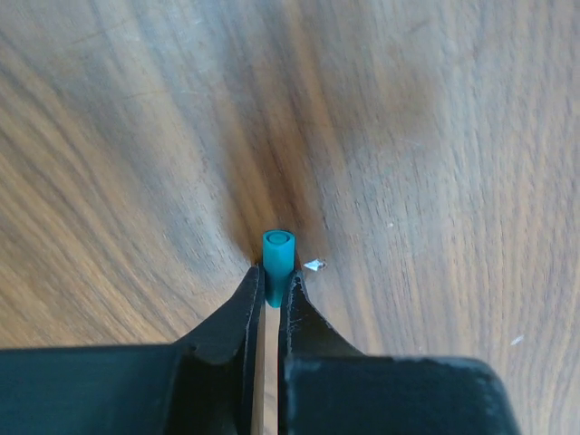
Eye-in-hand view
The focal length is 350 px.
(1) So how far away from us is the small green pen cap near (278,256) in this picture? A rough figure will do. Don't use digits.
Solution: thirteen centimetres
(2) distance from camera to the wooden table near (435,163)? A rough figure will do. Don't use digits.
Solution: thirteen centimetres
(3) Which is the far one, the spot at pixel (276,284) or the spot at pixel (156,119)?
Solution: the spot at pixel (276,284)
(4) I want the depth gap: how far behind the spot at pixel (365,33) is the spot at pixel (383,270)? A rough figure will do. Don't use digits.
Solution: four centimetres
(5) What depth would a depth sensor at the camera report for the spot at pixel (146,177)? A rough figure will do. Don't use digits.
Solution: thirteen centimetres
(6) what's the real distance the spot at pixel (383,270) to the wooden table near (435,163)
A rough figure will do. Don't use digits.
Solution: five centimetres
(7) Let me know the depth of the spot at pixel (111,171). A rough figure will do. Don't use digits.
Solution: thirteen centimetres
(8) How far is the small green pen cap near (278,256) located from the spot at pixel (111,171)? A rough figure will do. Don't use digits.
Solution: seven centimetres
